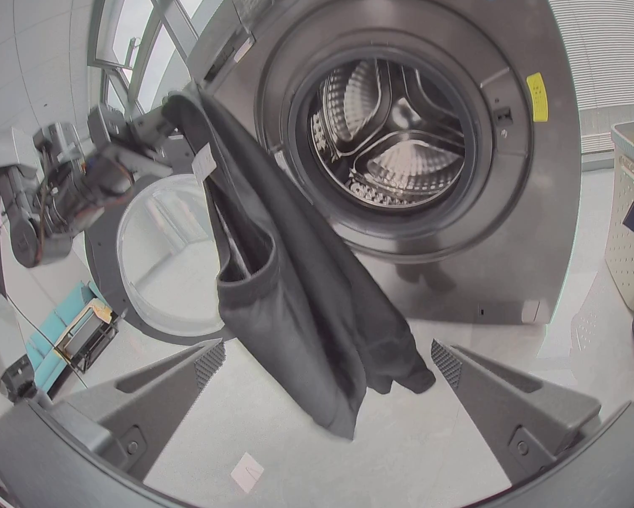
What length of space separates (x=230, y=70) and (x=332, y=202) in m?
0.33

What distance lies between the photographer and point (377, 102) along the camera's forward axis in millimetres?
471

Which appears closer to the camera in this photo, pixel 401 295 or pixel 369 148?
pixel 401 295

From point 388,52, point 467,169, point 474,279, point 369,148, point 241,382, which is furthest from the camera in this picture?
point 241,382

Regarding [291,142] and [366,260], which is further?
[366,260]

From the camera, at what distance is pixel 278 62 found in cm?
26.6

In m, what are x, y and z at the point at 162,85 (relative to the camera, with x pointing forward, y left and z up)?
(1.359, 1.410, 1.467)

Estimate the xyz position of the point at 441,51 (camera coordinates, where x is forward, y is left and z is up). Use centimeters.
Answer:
(16.6, -14.5, 23.1)

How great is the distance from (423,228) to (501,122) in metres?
0.21

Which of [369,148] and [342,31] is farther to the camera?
[369,148]

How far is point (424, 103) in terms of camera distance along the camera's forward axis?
0.42 meters

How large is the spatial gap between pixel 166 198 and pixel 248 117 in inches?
8.61

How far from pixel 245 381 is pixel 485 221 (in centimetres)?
80.4

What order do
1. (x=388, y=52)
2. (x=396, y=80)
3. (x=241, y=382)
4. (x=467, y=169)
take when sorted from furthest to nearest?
(x=241, y=382) > (x=396, y=80) > (x=467, y=169) > (x=388, y=52)

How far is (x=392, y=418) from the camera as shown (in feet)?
1.32

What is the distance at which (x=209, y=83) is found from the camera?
34.3 centimetres

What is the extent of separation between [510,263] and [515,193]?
0.13 metres

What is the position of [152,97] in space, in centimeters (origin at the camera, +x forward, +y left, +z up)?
(152.6, 166.8, 150.8)

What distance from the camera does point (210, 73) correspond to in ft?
1.05

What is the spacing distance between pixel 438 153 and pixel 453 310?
1.302 feet

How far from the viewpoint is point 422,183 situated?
1.818ft

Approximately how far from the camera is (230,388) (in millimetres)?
681

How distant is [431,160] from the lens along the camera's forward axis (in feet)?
1.68
